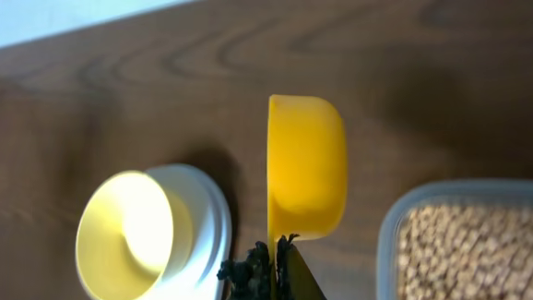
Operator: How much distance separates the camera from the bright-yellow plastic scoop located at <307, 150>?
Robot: about 102 millimeters
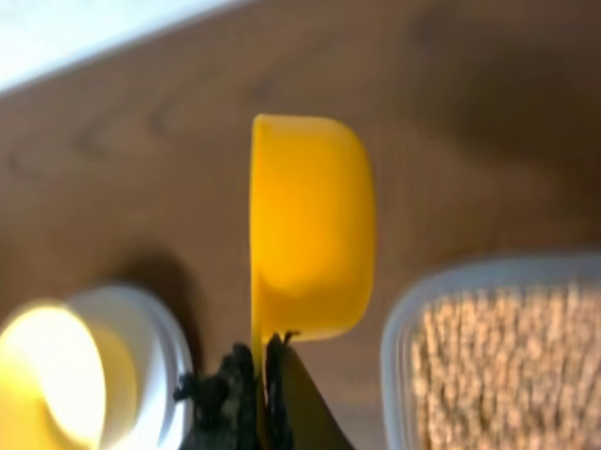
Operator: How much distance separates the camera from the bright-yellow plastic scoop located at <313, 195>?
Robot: about 102 millimeters
